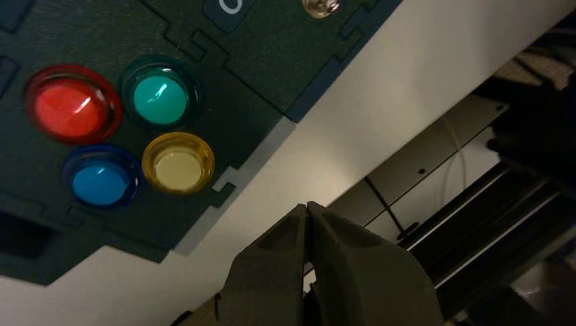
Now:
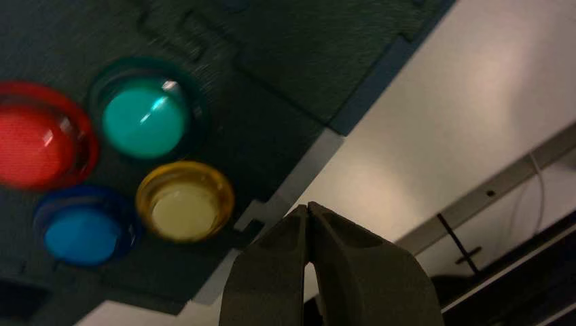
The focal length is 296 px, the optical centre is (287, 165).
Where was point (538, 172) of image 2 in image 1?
[459, 150]
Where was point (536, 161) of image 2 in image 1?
[457, 141]
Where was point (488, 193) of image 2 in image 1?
[419, 171]
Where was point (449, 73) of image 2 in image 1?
hidden
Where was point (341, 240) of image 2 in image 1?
on the gripper
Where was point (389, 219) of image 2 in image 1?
[317, 185]
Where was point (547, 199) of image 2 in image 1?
[470, 175]
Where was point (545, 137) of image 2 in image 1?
[446, 109]
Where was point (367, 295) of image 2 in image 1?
on the gripper
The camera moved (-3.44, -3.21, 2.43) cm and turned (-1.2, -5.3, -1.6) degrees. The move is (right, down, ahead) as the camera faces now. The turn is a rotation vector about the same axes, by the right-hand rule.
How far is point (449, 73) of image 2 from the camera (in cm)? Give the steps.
In image 1: hidden, so can't triangulate
Depth ≈ 20.0 cm
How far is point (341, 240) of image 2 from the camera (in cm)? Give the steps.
In image 1: it moves with the camera, so can't triangulate
Depth ≈ 9.4 cm
